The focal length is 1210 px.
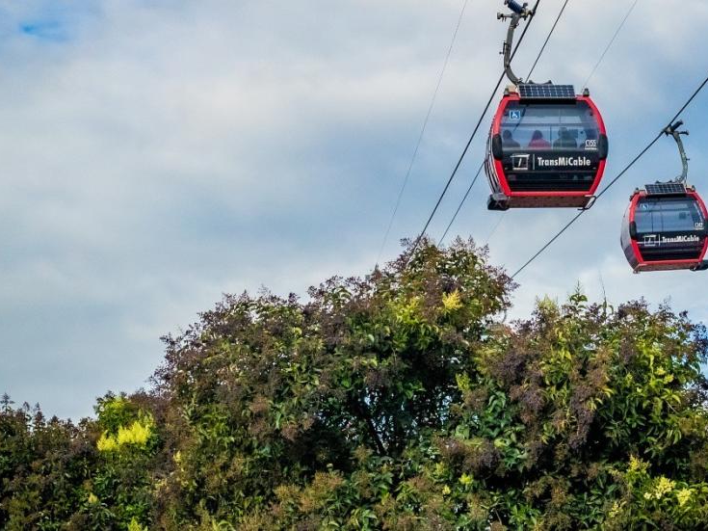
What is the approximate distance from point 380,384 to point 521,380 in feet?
7.73

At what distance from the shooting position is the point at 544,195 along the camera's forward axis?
724 inches

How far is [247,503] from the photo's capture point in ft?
61.9

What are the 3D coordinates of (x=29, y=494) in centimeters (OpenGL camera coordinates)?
(-678, -479, -2554)

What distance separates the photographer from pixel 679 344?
1571 cm

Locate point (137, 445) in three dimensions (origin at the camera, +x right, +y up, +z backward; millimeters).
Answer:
(-4624, -3848, -25990)

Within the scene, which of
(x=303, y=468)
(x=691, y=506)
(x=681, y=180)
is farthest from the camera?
(x=681, y=180)

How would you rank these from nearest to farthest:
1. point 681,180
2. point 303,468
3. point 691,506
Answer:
point 691,506 → point 303,468 → point 681,180

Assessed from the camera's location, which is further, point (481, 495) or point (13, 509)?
point (13, 509)

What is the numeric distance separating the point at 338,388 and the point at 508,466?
295cm

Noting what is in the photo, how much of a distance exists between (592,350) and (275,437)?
4967mm

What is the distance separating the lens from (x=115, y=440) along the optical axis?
2674 cm

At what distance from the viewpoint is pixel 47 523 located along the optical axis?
83.0 ft

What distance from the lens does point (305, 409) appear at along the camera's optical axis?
17.3 meters

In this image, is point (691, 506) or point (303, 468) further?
point (303, 468)

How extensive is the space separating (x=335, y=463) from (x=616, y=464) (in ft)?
15.6

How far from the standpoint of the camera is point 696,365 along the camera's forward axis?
15.7 m

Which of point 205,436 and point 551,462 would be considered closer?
point 551,462

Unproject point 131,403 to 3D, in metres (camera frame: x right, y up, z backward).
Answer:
(-5.32, -3.30, -29.13)

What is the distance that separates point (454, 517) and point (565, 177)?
18.4 ft

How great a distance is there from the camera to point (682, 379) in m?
15.4

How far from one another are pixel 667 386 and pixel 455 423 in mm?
3207

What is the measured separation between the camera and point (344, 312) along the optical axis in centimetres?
1788
